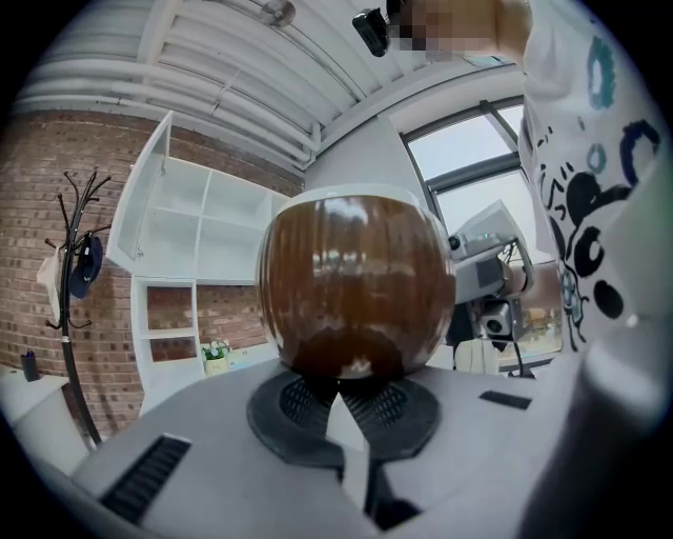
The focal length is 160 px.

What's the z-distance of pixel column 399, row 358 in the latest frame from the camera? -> 6 centimeters
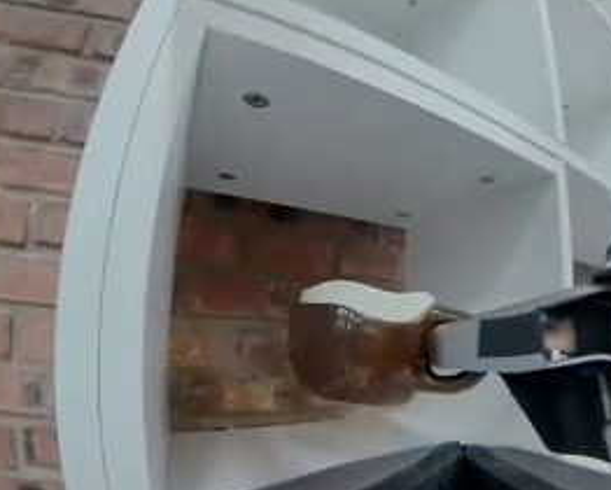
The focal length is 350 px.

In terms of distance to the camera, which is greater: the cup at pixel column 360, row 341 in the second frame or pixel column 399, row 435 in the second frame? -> pixel column 399, row 435 in the second frame
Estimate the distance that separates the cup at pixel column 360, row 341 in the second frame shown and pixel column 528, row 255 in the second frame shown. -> 17 centimeters
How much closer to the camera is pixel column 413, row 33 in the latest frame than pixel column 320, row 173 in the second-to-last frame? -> 111 centimeters
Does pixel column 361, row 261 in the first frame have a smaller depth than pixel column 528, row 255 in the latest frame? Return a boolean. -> true
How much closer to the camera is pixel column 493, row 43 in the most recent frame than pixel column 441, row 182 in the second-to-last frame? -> 75 centimeters
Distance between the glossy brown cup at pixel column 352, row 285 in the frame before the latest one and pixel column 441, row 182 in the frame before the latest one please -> 150 centimeters
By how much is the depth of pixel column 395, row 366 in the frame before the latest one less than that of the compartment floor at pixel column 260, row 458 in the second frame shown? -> 20 centimeters
